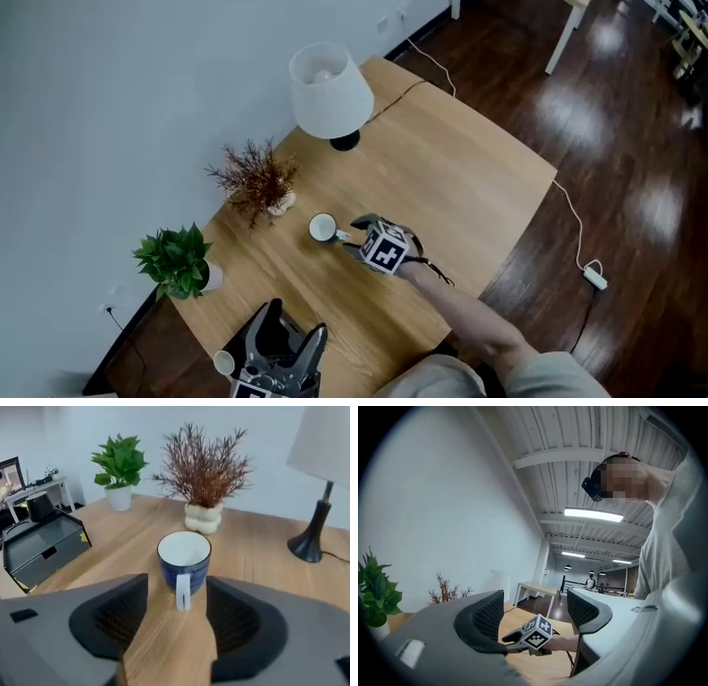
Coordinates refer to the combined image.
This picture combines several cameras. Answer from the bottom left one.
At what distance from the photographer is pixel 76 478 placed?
69.63 inches

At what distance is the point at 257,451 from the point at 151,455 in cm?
81.8

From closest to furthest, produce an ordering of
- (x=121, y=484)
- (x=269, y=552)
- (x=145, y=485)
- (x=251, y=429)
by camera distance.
(x=269, y=552), (x=121, y=484), (x=251, y=429), (x=145, y=485)

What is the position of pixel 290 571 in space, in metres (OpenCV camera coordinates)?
(0.236, 0.066, 0.237)

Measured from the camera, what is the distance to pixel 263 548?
0.972 feet

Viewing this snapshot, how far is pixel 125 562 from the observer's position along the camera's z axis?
0.282m

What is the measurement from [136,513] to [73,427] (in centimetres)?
205.7

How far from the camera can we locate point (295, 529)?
0.345m

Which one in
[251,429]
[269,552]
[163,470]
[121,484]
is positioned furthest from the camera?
[163,470]

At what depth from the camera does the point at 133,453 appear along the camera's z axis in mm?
373

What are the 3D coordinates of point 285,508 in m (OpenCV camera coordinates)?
(0.714, -0.202, 0.698)

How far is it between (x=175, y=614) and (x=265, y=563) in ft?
0.680

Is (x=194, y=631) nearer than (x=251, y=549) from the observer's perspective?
Yes

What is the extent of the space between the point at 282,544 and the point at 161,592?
31.2cm

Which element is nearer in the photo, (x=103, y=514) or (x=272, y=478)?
(x=103, y=514)

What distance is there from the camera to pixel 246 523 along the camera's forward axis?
14.92 inches

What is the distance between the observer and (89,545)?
30.8 centimetres

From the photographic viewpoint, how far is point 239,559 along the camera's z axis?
277 mm

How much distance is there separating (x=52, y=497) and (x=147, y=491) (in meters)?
2.414

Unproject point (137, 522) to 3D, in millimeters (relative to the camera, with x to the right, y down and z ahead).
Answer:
(-115, -70, 405)

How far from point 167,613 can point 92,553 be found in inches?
8.65

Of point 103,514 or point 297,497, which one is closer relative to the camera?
point 103,514

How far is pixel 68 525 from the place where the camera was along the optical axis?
0.946 feet
